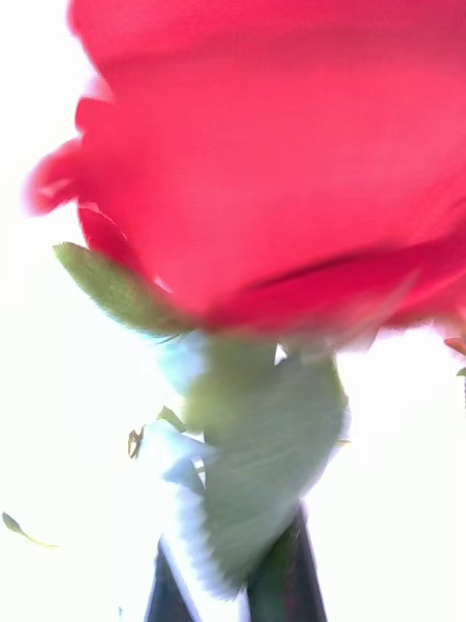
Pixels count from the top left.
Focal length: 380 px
Relative to the camera, the spot at pixel <365, 520> sits at a depth of 23cm.
Measured point to point, the spot at pixel <440, 408> and the spot at pixel <376, 588> are 13cm apart.
The picture puts the spot at pixel <376, 588> at a depth of 24cm.
Measured in 3D, the distance from the spot at pixel <384, 514> to the spot at pixel <442, 487> is 4cm.
Along the camera's viewing axis, the spot at pixel <386, 409> is 22cm out.
As the crow flies, the spot at pixel <365, 520> to the spot at pixel <411, 455> is 5cm.
